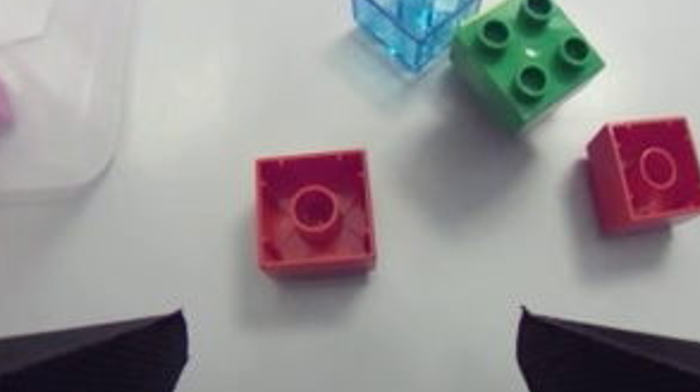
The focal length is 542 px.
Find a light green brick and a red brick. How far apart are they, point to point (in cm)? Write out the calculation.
Light green brick: pixel (534, 54), depth ≈ 13.8 cm
Red brick: pixel (318, 211), depth ≈ 15.6 cm
Gap in the image plane ≈ 7.3 cm
Depth gap = 15.6 - 13.8 = 1.8 cm
Distance = √(gap in the image plane² + depth gap²) = √(7.3² + 1.8²) = 7.5 cm
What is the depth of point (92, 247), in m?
0.17
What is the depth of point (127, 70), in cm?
19.0
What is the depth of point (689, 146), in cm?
14.7
